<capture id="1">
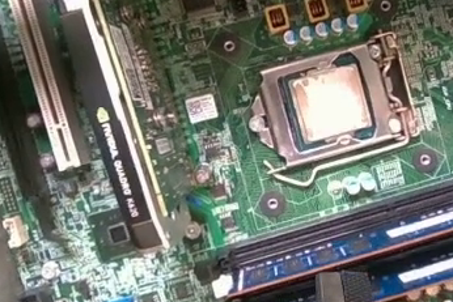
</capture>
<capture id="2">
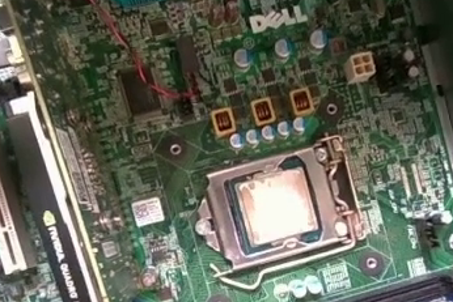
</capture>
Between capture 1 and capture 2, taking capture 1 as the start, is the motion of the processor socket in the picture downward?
yes
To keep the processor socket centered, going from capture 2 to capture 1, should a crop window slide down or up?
up
